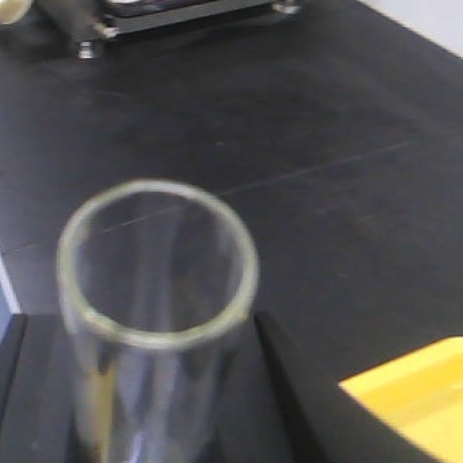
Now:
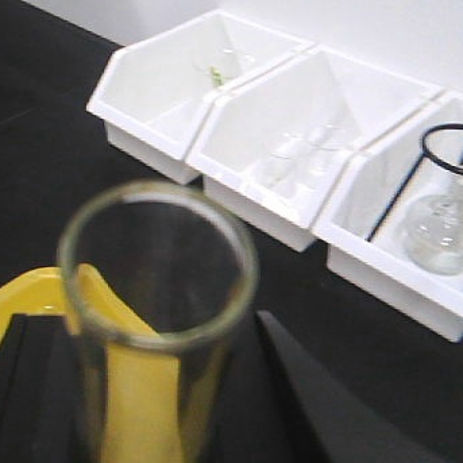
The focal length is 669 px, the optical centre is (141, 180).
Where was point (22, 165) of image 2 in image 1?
[411, 203]
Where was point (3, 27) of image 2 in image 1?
[371, 44]
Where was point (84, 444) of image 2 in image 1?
on the gripper
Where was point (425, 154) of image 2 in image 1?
out of view
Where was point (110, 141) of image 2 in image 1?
out of view
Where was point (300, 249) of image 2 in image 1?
out of view
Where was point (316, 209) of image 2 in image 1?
out of view
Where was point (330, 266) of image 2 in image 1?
out of view
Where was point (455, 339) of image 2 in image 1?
out of view
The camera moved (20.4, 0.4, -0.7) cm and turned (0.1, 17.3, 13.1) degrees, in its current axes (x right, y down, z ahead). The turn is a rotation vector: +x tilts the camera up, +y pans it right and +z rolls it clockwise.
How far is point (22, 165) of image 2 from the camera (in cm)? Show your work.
Same point in image 1: (411, 203)
Lens distortion: small
Corrected for the turn = (411, 203) rotated by (-0.1, -17.3, -13.1) degrees = (196, 167)
Parallax in x = 196 - 22 = 174 px
Pixels from centre = 196 - 141 = 55 px
Depth = (focal length × move right - pixels from centre × move ahead) / parallax = (669 × 20.4 - 55 × (-0.7)) / 174 = (13647.6 - (-38.5)) / 174 = 13686.1 / 174 = 78.7 cm
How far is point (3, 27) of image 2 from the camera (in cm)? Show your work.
Same point in image 1: (371, 44)
Lens distortion: small
Corrected for the turn = (371, 44) rotated by (-0.1, -17.3, -13.1) degrees = (128, 28)
Parallax in x = 128 - 3 = 125 px
Pixels from centre = 128 - 141 = -13 px
Depth = (focal length × move right - pixels from centre × move ahead) / parallax = (669 × 20.4 - (-13) × (-0.7)) / 125 = (13647.6 - 9.1) / 125 = 13638.5 / 125 = 109.1 cm
